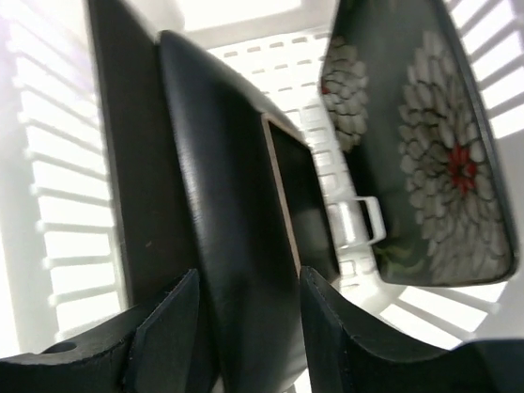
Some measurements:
Within 4cm, is the end effector aimed at the dark plate @ (231, 179)? Return a boolean. -> true
Straight-line distance, gripper fingertips to the dish rack @ (38, 187)? No need to be exact. -> 15cm
